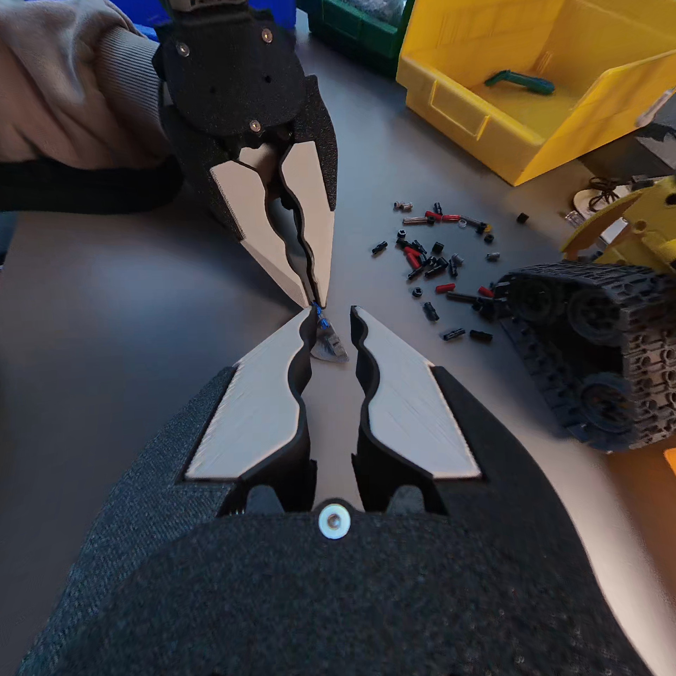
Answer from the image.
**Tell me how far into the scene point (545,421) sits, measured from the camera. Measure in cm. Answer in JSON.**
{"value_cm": 19.0}

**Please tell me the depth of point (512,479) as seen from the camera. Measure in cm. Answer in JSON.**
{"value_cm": 6.2}

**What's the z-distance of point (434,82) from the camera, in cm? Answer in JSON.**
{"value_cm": 30.3}

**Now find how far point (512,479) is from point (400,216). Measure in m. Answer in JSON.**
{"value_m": 0.258}

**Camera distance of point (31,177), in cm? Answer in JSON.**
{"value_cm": 23.0}

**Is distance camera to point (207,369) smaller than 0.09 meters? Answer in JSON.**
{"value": false}

